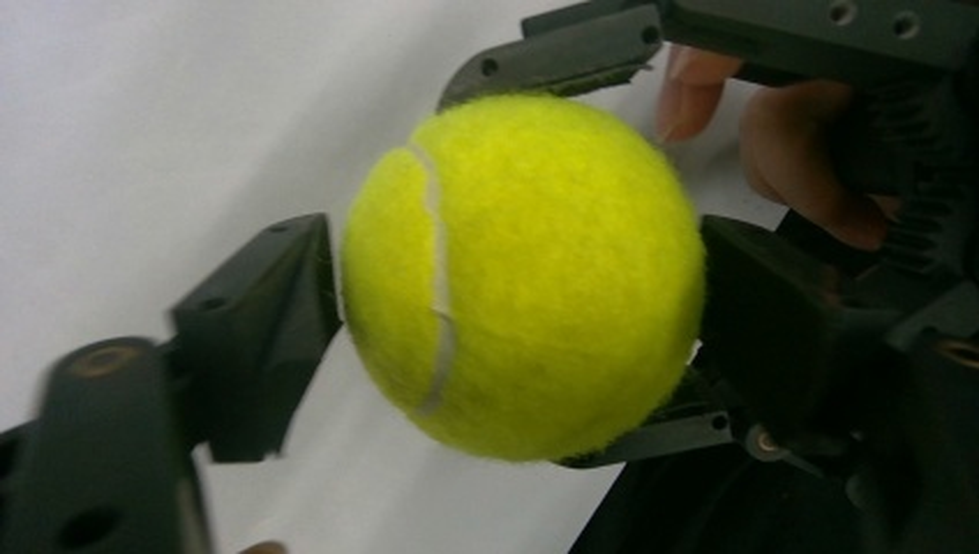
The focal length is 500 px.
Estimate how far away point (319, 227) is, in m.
0.100
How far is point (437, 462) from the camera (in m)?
0.190
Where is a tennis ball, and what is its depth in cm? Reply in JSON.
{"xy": [520, 266], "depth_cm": 8.0}
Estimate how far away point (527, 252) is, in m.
0.080
